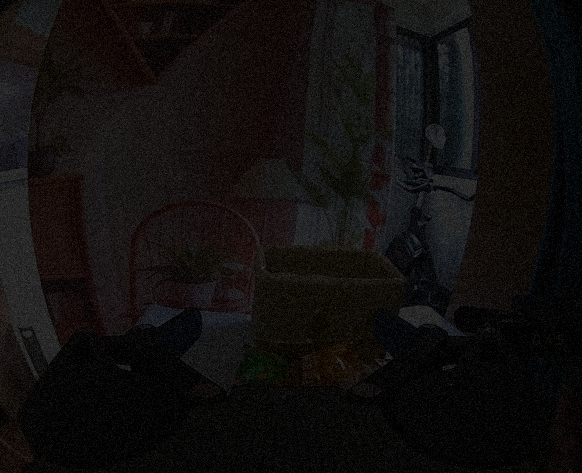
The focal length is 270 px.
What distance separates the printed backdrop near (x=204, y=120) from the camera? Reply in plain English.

It's about 67 centimeters away.

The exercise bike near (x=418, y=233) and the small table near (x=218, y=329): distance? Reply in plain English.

It's about 135 centimeters.

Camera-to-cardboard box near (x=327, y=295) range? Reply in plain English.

Approximately 49 centimeters.

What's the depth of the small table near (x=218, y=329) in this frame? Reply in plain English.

About 68 centimeters.

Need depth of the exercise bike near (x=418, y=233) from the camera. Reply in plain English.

Somewhere near 154 centimeters.

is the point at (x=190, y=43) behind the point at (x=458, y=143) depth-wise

No.

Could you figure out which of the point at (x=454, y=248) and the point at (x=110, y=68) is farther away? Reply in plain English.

The point at (x=454, y=248) is the more distant one.

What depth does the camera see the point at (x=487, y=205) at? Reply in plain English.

Depth: 64 centimeters.

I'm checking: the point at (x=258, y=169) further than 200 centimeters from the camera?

No.

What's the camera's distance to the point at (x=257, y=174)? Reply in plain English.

It's 77 centimeters away.

